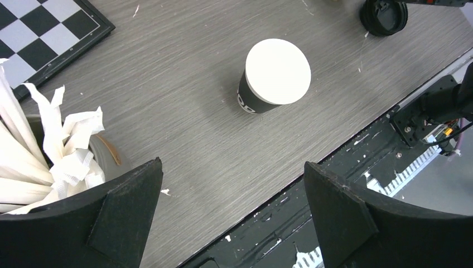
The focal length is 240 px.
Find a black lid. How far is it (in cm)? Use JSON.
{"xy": [383, 13], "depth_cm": 47.7}
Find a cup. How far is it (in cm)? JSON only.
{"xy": [275, 82], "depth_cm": 30.3}
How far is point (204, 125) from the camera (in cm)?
38.5
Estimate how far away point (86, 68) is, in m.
0.357
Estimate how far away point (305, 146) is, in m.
0.420
